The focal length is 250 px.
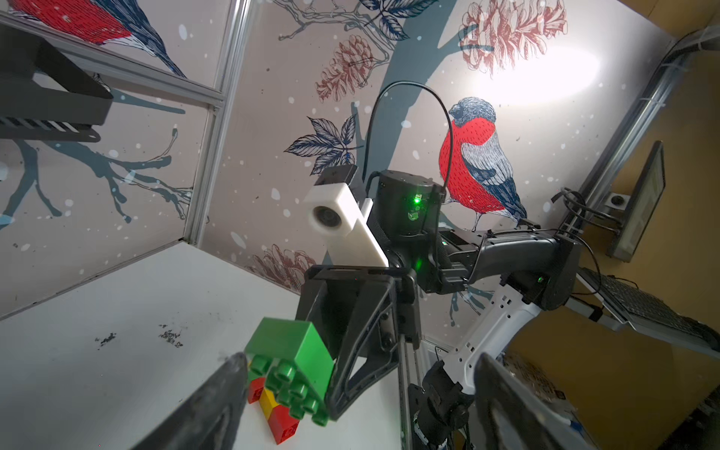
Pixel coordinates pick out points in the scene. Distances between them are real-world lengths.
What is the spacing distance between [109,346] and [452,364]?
0.611m

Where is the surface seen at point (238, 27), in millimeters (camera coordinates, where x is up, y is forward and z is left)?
(466, 651, 308)

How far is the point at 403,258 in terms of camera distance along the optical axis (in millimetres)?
269

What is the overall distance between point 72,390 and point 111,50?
518 millimetres

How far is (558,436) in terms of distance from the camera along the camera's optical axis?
0.060 meters

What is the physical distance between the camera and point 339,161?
69.7 cm

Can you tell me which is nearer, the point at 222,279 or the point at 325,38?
the point at 325,38

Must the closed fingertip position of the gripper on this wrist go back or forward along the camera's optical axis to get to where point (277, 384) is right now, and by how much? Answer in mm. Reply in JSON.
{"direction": "forward", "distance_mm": 30}

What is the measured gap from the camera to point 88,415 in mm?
349

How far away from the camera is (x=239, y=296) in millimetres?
661

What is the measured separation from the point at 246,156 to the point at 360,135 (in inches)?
13.62

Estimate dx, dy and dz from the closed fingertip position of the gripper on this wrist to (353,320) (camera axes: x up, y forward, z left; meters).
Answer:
(-0.012, 0.072, 0.003)

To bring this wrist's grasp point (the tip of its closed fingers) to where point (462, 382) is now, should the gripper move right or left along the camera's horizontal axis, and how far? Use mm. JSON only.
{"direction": "right", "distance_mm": 188}

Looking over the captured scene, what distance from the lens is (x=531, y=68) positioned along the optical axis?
602 millimetres

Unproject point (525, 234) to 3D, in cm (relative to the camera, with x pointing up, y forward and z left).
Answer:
(-2.2, 39.6, -26.2)

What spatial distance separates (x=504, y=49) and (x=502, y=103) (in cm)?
11.1

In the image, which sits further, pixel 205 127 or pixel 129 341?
pixel 205 127

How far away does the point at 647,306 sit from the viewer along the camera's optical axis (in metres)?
0.619

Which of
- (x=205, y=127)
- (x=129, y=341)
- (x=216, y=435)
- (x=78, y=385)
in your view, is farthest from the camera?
(x=205, y=127)

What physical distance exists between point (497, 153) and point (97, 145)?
2.884 feet

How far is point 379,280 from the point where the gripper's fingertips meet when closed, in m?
0.097

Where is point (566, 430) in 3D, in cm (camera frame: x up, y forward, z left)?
(-4.8, 6.2, -5.1)

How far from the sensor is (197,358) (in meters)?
0.477

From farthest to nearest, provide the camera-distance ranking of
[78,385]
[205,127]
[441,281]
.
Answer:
[205,127]
[78,385]
[441,281]

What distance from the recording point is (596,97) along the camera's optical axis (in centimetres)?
61.5

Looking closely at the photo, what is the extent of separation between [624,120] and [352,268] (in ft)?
2.723

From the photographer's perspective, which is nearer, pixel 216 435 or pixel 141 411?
pixel 216 435
